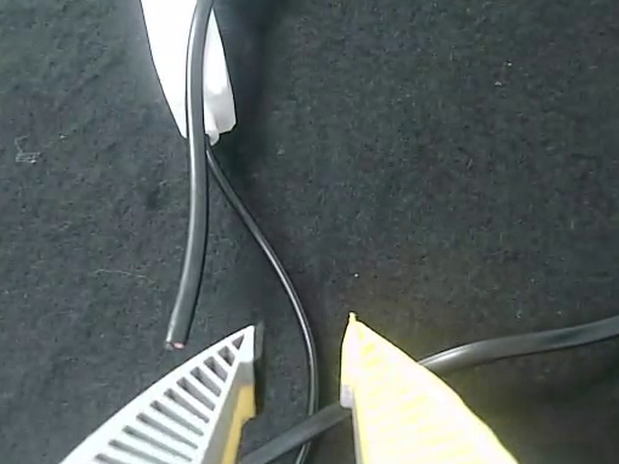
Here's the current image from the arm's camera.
> please estimate depth for point column 230, row 416
Tell me briefly.
Roughly 4.0 inches.
> Guess how far point column 419, row 435 is from the lens. Tell me briefly.
That's 3.6 inches.
> Hey, which is nearer the camera, point column 77, row 95 or point column 49, row 317? Tell me briefly.
That would be point column 49, row 317.
> Camera distance of point column 575, row 32? Tell me briefly.
Somewhere near 6.9 inches.
> Give me the depth of point column 57, row 199. Tell me briefly.
Depth: 6.8 inches.
> How far is point column 384, row 165 from me, looking through this camera? Tell me briefly.
The depth is 6.5 inches.
> Can you estimate how far point column 49, row 317 is from point column 575, row 32? Tell me briefly.
Best guess: 7.1 inches.
